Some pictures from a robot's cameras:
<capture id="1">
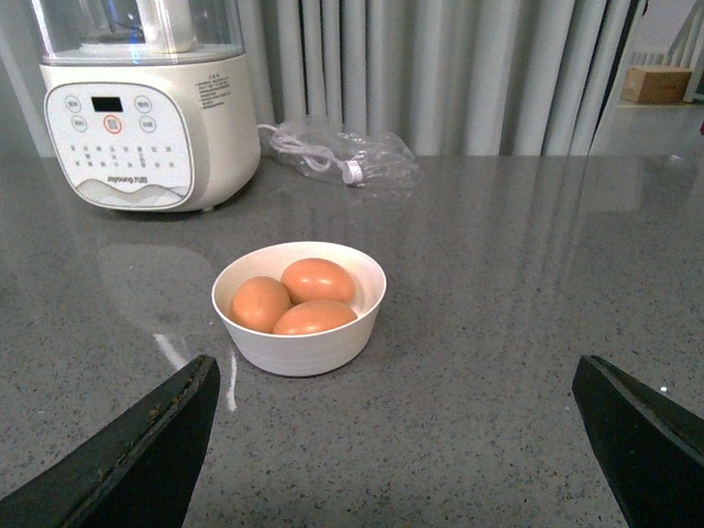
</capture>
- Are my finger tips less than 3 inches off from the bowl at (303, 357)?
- no
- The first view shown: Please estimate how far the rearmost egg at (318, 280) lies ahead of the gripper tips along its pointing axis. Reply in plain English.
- 7.7 inches more.
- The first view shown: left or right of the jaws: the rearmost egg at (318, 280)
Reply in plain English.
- Should be left.
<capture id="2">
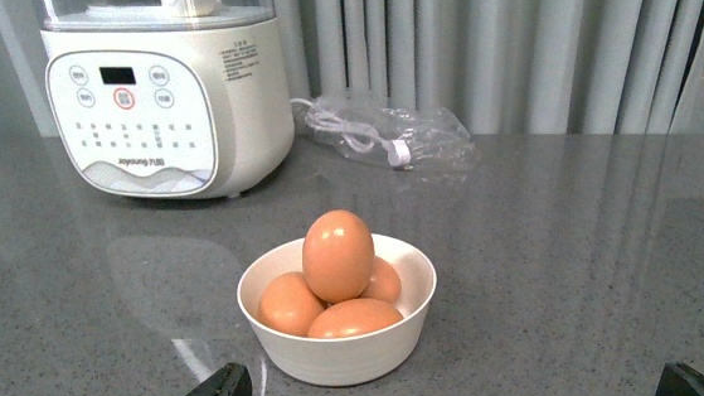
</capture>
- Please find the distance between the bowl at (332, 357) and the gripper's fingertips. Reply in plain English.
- roughly 6.7 inches
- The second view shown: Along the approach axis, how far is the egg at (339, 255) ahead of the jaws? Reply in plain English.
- 6.7 inches along the approach axis.
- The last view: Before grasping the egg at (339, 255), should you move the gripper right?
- no
